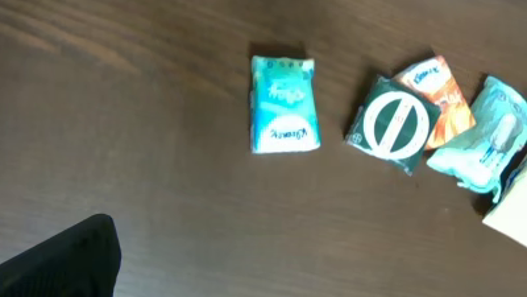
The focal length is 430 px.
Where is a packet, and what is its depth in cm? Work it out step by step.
Pixel: (285, 120)
Edges: (285, 58), (285, 151)
Span in pixels = 151 - 58 = 93 px
True span ≈ 7.2 cm
Distance from the camera = focal length × true span / span in pixels = 430 × 7.2 / 93 = 33.3 cm
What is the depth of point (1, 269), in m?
0.07
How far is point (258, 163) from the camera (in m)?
0.35
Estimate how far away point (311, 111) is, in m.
0.34
